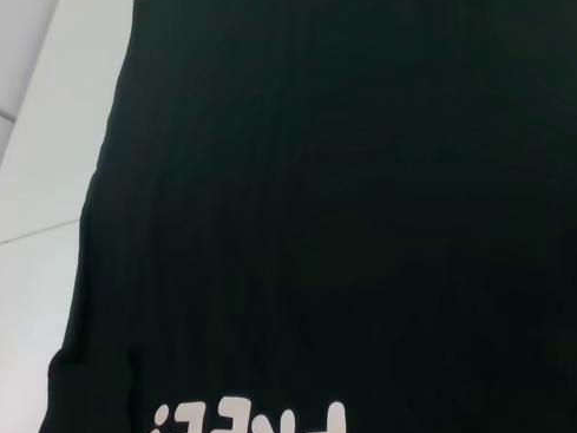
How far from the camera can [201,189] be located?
556 mm

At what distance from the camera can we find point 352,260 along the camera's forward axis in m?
0.415

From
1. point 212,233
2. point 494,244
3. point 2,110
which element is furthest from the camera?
point 2,110

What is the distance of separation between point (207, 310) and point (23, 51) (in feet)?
1.947

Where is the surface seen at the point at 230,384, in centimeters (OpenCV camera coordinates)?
(-3.6, 10.4, 44.6)

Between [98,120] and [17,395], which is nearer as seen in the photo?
[17,395]

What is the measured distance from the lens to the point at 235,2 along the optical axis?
63.9 centimetres

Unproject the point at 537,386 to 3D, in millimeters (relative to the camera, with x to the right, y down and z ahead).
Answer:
(108, 74, 307)

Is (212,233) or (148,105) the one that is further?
(148,105)

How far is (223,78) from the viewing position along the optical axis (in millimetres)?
600

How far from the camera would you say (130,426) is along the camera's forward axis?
1.618 ft

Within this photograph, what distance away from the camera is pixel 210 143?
573mm

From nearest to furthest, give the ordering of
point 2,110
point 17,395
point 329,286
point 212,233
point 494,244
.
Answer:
point 494,244
point 329,286
point 212,233
point 17,395
point 2,110

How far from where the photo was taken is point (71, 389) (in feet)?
1.817

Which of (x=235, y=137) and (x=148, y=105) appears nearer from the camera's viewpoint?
(x=235, y=137)

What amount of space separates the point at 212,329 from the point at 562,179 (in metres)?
0.247

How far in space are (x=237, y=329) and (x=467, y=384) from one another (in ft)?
0.572

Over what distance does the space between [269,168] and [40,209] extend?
0.343m

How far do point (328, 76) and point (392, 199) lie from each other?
5.15 inches

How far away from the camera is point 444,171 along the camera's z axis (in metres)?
0.393

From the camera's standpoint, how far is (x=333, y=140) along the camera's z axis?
0.470m

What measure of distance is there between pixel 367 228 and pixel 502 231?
89 mm

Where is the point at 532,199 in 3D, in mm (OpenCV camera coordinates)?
(120, -8, 346)
